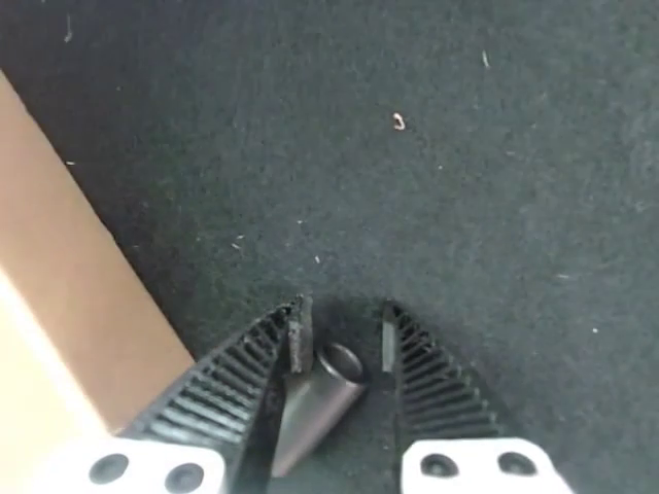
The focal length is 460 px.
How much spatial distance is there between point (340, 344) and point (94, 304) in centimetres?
7.2

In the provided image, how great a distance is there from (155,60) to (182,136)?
0.02 m

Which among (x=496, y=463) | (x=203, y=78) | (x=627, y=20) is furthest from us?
(x=203, y=78)

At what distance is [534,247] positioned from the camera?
11.6 centimetres

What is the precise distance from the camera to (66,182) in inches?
5.98

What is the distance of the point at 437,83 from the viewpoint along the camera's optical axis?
117 mm

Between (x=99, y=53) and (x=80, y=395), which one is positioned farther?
(x=99, y=53)

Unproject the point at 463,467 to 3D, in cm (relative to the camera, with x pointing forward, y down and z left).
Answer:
(7.6, 3.6, -2.0)

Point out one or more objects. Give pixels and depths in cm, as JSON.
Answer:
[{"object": "sleeve", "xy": [319, 396], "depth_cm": 13.5}]

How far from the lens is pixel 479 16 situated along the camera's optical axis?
0.370 feet

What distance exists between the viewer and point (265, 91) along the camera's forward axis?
0.13 meters

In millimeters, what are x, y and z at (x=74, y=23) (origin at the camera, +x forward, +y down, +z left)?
(145, -70, 83)

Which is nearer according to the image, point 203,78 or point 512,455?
point 512,455

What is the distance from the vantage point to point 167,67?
0.453 ft

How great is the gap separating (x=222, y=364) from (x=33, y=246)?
0.220 feet

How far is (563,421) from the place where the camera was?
0.12 metres

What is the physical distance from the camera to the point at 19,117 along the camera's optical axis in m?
0.15

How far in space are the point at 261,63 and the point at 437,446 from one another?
0.11m
